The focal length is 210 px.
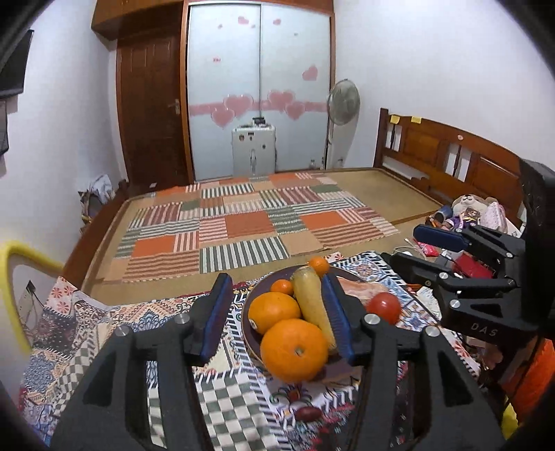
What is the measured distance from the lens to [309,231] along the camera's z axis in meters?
0.809

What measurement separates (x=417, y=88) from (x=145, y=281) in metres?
1.847

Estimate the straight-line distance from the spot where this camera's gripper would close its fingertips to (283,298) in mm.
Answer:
127

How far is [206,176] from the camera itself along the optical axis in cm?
202.2

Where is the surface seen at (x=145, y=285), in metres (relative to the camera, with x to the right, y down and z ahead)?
(-0.411, 0.190, 0.547)

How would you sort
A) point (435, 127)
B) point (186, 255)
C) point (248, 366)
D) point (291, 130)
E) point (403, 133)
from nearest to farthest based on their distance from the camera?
point (248, 366), point (186, 255), point (435, 127), point (403, 133), point (291, 130)

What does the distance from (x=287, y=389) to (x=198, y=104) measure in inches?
82.32

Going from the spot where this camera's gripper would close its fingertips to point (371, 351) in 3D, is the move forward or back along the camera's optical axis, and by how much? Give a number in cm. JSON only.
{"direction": "back", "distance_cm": 7.1}

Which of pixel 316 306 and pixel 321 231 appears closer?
pixel 316 306

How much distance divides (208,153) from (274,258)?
5.303 ft

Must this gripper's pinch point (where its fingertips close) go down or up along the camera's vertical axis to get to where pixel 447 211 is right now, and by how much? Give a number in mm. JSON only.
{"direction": "up", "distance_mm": 99}

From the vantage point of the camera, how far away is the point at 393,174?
57.87 inches

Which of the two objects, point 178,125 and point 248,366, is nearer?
point 248,366

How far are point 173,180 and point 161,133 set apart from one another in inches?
24.71

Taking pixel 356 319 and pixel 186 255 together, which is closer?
pixel 356 319

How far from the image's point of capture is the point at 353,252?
69.8 cm

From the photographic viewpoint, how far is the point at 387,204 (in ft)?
3.392

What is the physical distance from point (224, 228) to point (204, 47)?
1.781 metres

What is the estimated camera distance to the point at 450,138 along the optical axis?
0.905 metres

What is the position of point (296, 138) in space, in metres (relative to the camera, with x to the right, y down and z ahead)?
(0.185, -0.894, 2.103)

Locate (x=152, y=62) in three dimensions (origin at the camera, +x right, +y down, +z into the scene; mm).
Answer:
(-1465, -1882, 1620)

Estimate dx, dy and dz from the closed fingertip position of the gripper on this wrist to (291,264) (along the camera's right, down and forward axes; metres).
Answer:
(0.041, 0.091, 0.521)

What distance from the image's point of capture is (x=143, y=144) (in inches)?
82.62

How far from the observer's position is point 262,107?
72.69 inches

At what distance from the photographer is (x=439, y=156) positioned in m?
1.026

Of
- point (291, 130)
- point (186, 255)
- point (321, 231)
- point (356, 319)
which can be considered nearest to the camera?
point (356, 319)

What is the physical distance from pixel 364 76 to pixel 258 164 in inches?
50.59
